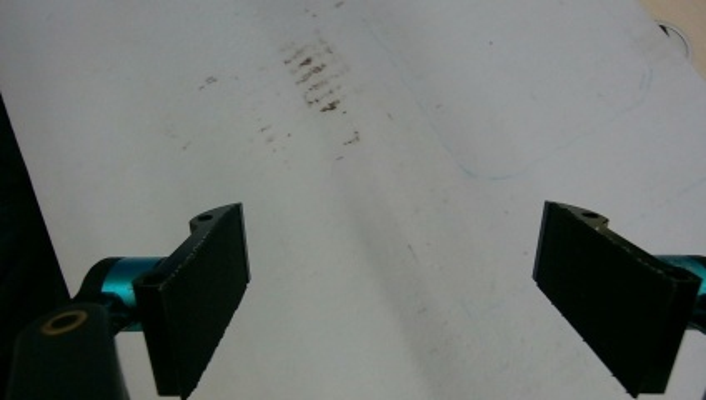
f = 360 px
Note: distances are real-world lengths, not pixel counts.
| pixel (x=164, y=90) to pixel (x=165, y=44) straight line | 4cm. |
| depth of pixel (x=330, y=202) | 27cm. |
| depth gap pixel (x=165, y=44) vs pixel (x=581, y=322) | 22cm. |
| d_depth(pixel (x=517, y=20), pixel (x=445, y=374)) | 6cm. |
